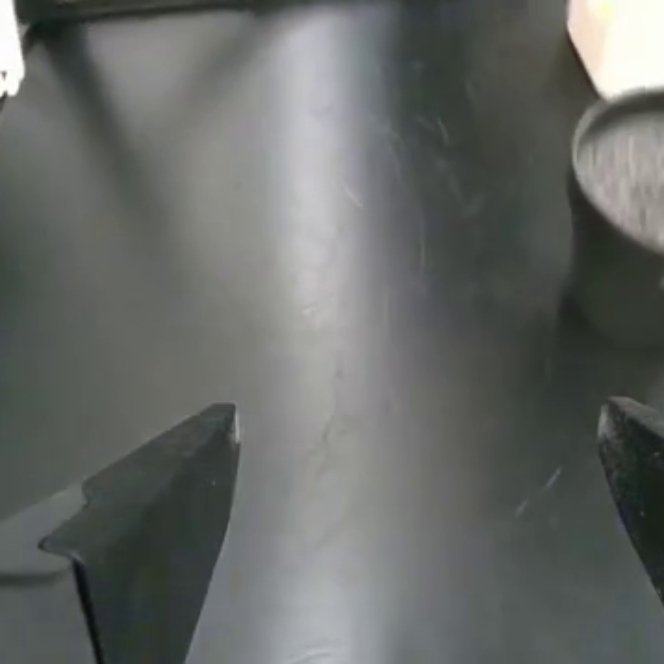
Tell me which way, left or right, the TCP should go for the plant pot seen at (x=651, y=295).
A) right
B) left
A

If the end effector travels 90 mm straight along where it's pointed, does it stop short of the plant pot?
A) No
B) Yes
B

